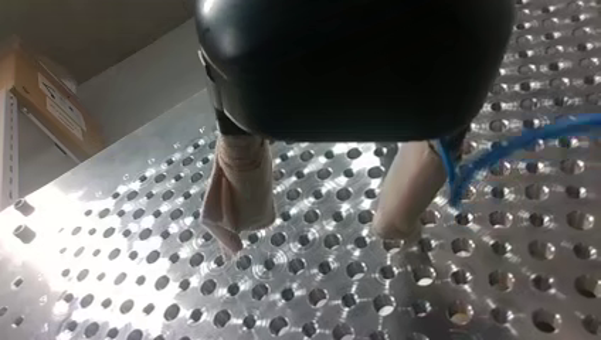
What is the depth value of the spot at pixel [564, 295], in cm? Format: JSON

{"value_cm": 15.2}

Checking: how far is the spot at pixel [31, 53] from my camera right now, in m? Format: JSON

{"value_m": 1.548}

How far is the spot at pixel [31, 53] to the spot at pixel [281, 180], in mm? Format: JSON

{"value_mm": 1695}

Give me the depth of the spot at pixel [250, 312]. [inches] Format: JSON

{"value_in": 7.4}

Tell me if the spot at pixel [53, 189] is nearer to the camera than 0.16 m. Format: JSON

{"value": false}

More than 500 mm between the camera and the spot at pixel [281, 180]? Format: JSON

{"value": false}

